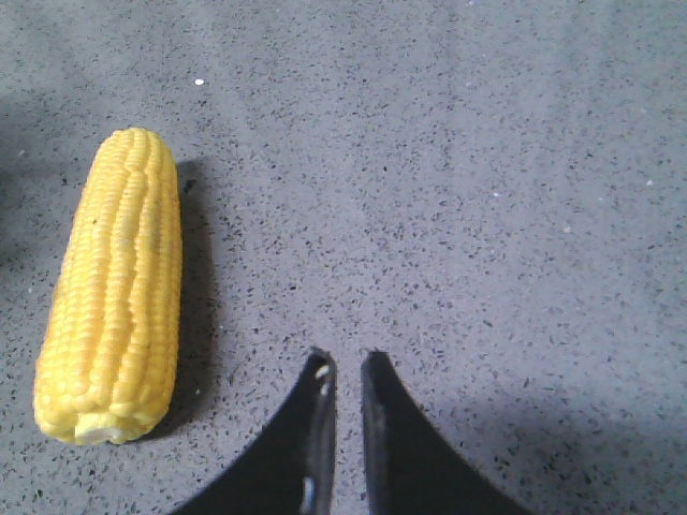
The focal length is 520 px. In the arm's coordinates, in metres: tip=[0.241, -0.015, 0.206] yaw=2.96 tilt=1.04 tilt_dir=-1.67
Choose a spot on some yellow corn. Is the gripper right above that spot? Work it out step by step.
Yellow corn: pixel (105, 367)
Where the gripper would land: (389, 496)
Error right in the picture ≈ -0.092 m
Error up in the picture ≈ 0.037 m
Picture right, in the arm's axes = (cos(yaw), sin(yaw)) = (cos(2.96), sin(2.96)) = (-0.984, 0.181)
Picture up, in the arm's axes = (-sin(yaw), cos(yaw)) = (-0.181, -0.984)
Move = error right · picture right + error up · picture up = -0.092 · (-0.984, 0.181) + 0.037 · (-0.181, -0.984) = (0.084, -0.053) m
Target = tip + move = (0.241, -0.015) + (0.084, -0.053) = (0.325, -0.068) m
Length of the move = √(0.084² + (-0.053)²) = 0.099 m
Lined up (within 0.02 m)? 0.099 ≥ 0.02, so no
